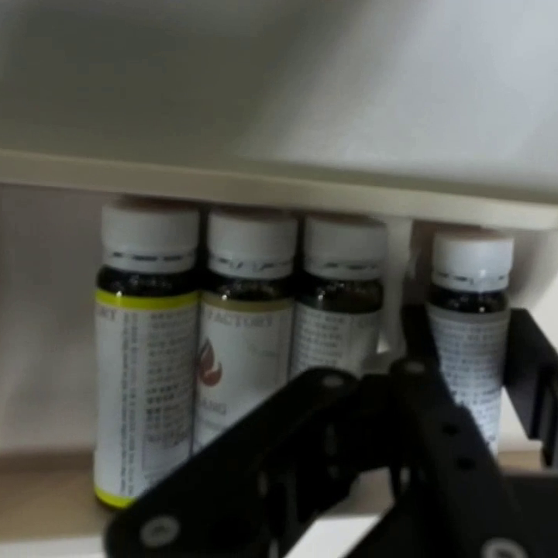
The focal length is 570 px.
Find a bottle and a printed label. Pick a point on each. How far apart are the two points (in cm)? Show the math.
Bottle: at (146, 277), depth: about 13.0 cm
Printed label: at (146, 326), depth: about 13.1 cm
Offset across the image: about 1.1 cm
Depth offset = 13.1 - 13.0 = 0.1 cm
Distance = sqrt(offset across the image^2 + depth offset^2) = sqrt(1.1^2 + 0.1^2) = 1.1 cm
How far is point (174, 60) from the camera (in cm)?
13.7
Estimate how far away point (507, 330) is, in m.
0.15
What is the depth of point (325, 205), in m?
0.13
